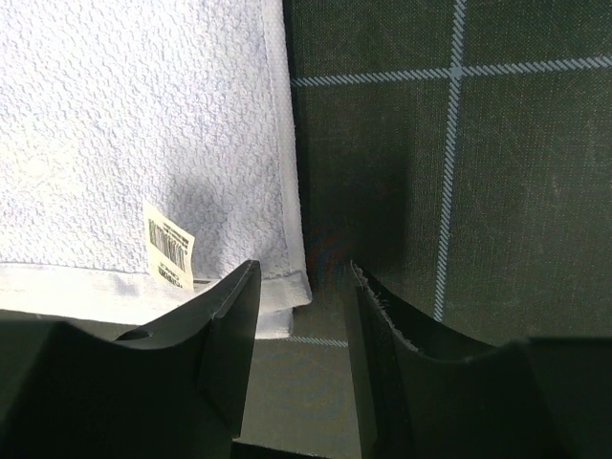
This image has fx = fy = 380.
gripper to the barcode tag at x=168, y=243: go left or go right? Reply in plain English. The barcode tag at x=168, y=243 is positioned to the gripper's left.
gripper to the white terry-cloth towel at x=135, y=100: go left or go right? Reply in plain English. The white terry-cloth towel at x=135, y=100 is positioned to the gripper's left.
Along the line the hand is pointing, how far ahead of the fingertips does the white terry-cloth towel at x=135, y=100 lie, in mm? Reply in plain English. The axial distance from the jaws to the white terry-cloth towel at x=135, y=100 is 49 mm.
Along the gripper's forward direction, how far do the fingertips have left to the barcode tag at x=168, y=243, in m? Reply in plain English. The remaining forward travel before the fingers are even with the barcode tag at x=168, y=243 is 0.012 m.
